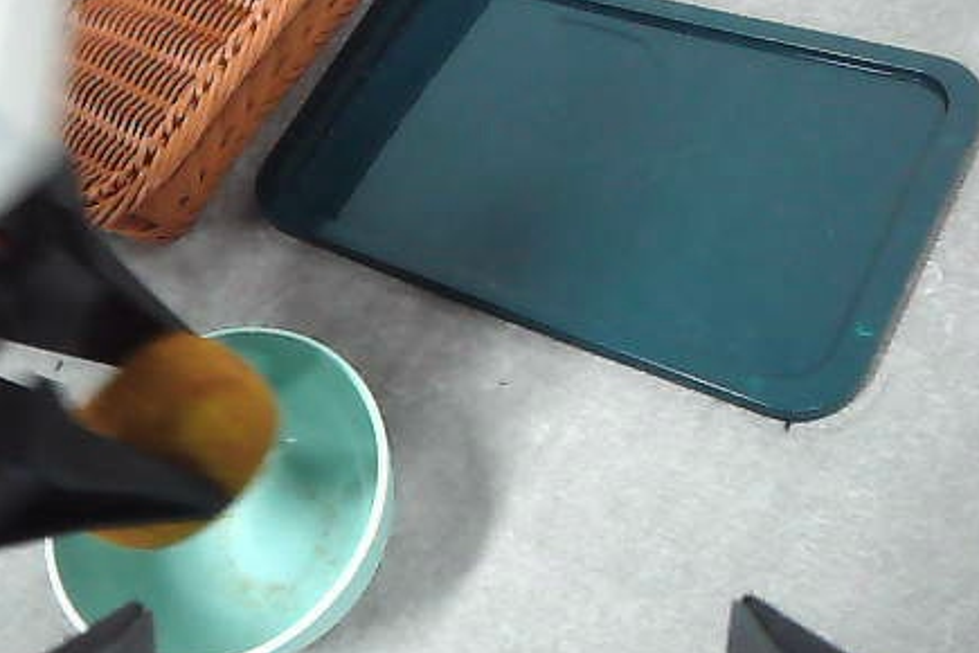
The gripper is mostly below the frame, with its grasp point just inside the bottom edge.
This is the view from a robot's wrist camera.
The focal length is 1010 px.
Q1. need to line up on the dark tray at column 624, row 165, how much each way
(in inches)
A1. 2.9 right and 0.3 up

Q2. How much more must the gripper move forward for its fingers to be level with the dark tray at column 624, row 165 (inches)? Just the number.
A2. 12.4

